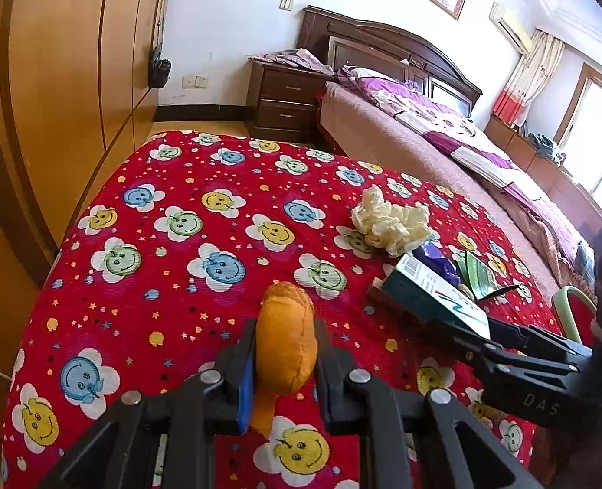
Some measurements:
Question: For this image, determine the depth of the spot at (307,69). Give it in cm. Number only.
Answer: 138.4

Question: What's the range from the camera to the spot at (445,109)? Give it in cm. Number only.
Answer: 173.9

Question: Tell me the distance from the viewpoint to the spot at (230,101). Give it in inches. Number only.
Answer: 64.6

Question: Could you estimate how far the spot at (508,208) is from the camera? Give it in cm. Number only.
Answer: 76.1

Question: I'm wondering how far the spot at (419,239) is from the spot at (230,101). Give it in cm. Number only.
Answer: 185.2

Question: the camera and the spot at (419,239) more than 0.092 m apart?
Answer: Yes

